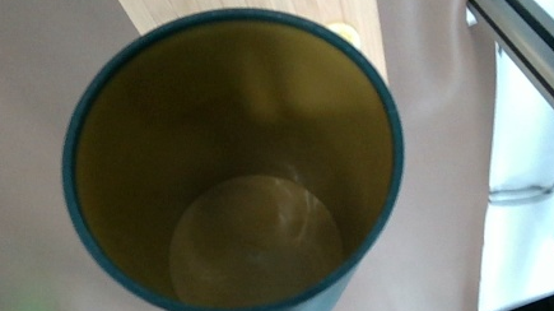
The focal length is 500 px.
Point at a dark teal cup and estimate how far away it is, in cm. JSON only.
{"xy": [233, 151], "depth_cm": 19.1}
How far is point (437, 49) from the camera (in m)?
0.615
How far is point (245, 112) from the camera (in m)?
0.168
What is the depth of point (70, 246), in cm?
74.5
